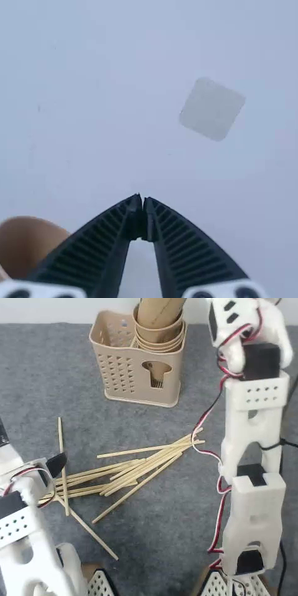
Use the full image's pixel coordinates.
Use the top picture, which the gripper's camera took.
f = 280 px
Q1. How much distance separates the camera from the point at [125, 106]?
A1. roughly 350 mm

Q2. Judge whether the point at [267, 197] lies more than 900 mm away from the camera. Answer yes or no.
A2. no

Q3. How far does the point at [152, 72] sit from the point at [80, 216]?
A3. roughly 215 mm

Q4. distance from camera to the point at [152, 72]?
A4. roughly 342 mm

